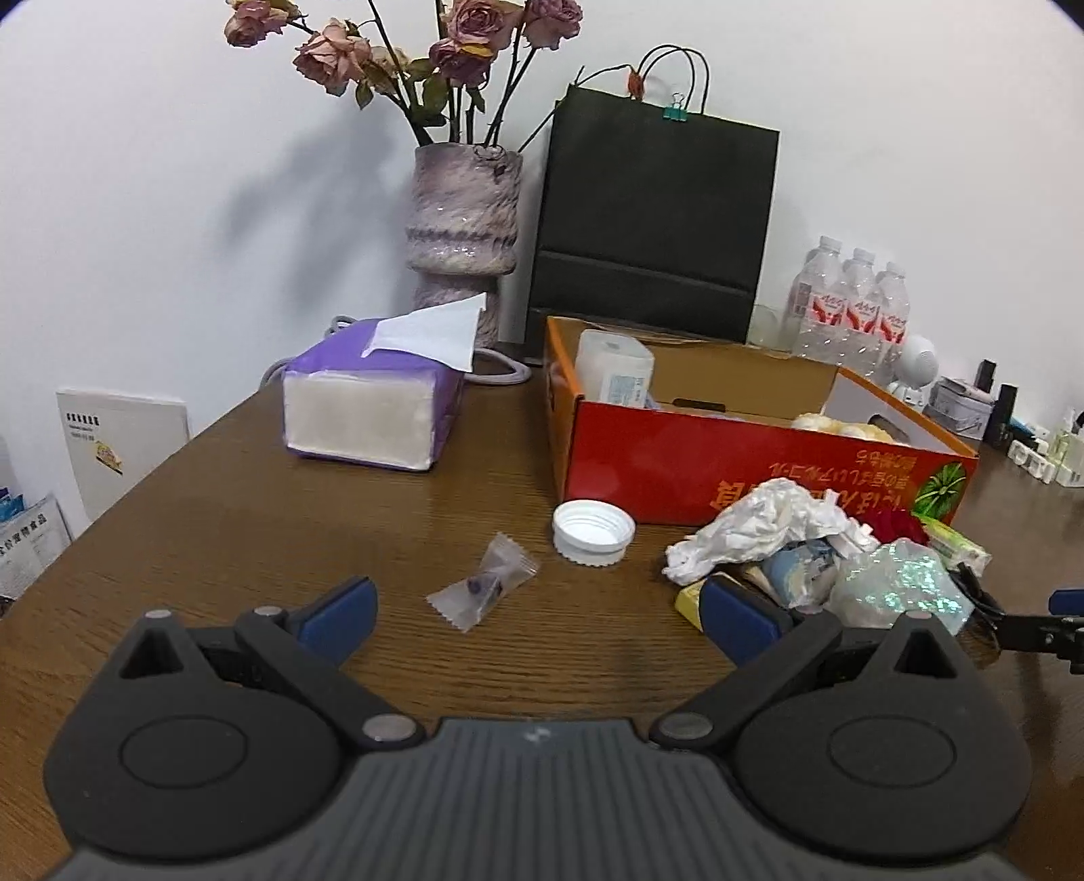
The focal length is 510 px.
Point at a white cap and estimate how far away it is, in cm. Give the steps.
Position in the image: (594, 531)
Edge pixels: (551, 527), (633, 539)
Apparent size = √((633 - 551)² + (539 - 527)²) = 83 px
Physical size ≈ 4.0 cm
Depth = focal length · physical size / apparent size = 510 · 4.0 / 83 = 24.6 cm
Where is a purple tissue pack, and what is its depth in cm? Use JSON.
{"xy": [369, 405], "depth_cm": 28.5}
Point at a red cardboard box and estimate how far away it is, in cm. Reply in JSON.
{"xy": [711, 468], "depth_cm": 26.6}
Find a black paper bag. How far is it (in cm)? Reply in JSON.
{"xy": [654, 223], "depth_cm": 50.0}
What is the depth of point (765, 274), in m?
0.619
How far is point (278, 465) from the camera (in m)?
0.293
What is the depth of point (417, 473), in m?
0.306
